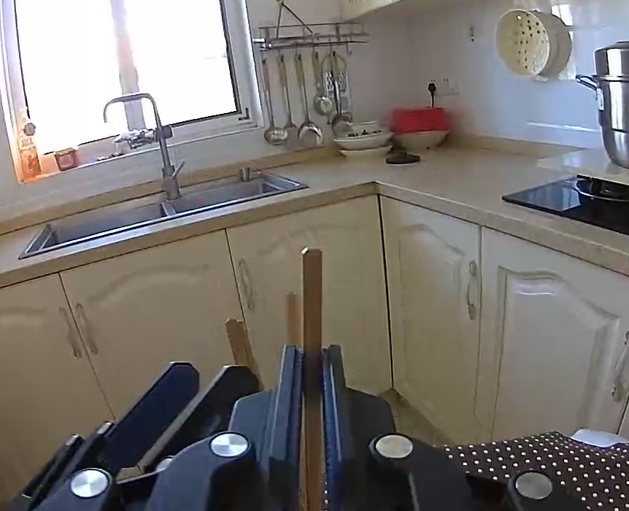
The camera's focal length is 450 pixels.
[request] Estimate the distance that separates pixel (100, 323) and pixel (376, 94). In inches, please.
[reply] 53.1
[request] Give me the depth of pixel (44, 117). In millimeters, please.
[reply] 1368
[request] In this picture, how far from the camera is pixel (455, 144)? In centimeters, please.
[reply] 170.1
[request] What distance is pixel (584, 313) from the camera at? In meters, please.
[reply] 0.660
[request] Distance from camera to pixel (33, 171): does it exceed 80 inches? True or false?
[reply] false
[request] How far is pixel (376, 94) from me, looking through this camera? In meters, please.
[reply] 1.743
